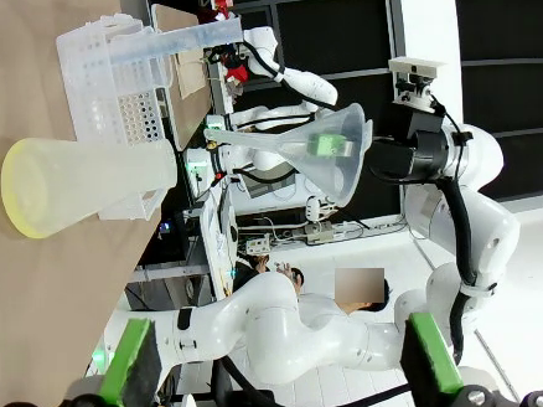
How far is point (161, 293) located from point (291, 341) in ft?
9.308

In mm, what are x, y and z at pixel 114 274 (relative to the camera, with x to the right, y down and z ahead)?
(-238, 108, 646)

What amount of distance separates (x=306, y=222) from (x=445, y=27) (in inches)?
105.23

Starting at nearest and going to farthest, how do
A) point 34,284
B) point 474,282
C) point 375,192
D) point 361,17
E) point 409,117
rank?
point 34,284 < point 409,117 < point 474,282 < point 361,17 < point 375,192

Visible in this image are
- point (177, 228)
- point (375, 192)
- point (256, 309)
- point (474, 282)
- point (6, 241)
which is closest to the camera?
point (6, 241)

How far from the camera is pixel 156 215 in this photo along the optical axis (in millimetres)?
905

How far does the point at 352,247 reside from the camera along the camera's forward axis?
5.088 meters

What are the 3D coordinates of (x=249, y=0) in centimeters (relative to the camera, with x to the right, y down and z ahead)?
(-23.3, -208.7, 430.1)

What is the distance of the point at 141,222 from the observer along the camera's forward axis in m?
0.814

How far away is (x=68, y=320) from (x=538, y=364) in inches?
136.44

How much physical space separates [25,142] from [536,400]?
0.460 m

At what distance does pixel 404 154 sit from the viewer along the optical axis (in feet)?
1.551

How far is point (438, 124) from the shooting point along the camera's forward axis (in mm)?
505

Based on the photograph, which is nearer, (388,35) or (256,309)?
(256,309)

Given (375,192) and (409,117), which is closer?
(409,117)

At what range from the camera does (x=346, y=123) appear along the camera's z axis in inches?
16.63

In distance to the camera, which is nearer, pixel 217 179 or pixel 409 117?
pixel 409 117

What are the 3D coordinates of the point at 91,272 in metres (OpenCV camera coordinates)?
(-0.242, 0.092, 0.564)

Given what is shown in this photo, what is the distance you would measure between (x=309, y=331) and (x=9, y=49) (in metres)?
0.685

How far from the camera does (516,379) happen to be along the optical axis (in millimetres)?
2807

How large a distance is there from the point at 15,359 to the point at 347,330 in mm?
641

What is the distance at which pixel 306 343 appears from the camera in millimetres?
812

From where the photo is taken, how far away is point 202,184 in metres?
2.015
